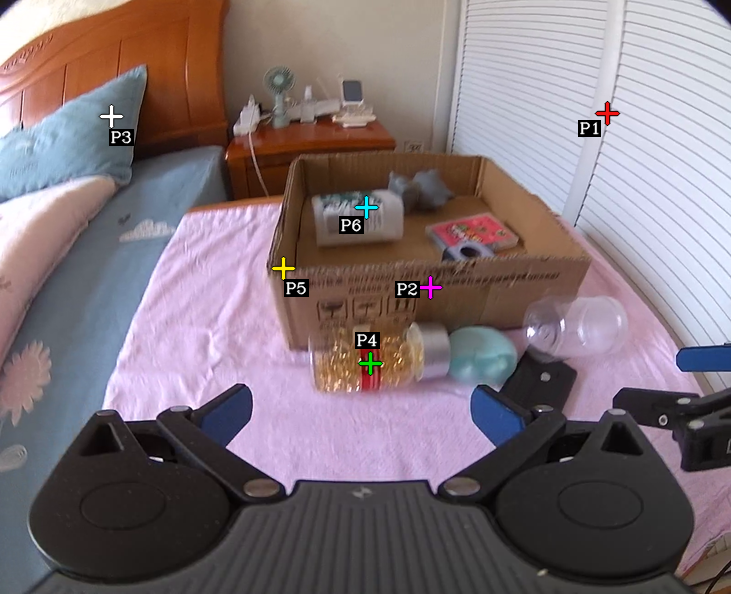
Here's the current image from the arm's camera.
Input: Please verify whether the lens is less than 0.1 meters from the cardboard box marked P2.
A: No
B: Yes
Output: A
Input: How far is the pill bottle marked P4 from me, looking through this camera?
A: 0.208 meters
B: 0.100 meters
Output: A
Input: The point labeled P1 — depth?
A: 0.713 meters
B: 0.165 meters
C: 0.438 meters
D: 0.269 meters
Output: C
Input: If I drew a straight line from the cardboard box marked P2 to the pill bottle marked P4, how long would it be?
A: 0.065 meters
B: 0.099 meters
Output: A
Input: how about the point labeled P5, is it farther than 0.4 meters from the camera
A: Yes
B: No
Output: B
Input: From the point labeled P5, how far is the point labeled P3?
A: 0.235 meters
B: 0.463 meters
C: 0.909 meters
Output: C
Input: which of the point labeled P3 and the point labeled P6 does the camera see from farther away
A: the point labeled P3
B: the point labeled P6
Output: A
